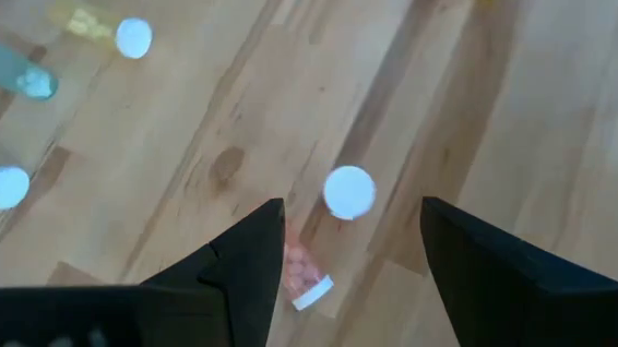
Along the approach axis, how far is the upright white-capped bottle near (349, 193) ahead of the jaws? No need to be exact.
7 centimetres
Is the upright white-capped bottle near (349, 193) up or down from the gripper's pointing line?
down
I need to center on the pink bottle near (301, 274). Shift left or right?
left
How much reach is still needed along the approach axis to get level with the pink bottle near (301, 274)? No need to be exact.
9 centimetres
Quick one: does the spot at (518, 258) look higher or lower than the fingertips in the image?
lower
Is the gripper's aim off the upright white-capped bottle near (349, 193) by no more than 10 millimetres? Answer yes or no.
no
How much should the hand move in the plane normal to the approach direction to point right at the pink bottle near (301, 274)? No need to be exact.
left: 3 centimetres, down: 10 centimetres
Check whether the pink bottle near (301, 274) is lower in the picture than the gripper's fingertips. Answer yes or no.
yes
